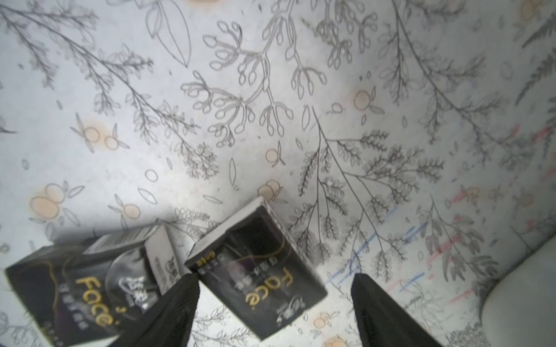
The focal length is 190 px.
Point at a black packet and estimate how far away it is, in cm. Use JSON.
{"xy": [246, 262], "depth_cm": 9.4}
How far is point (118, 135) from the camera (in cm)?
9.6
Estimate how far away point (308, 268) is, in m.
0.102
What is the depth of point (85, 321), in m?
0.093
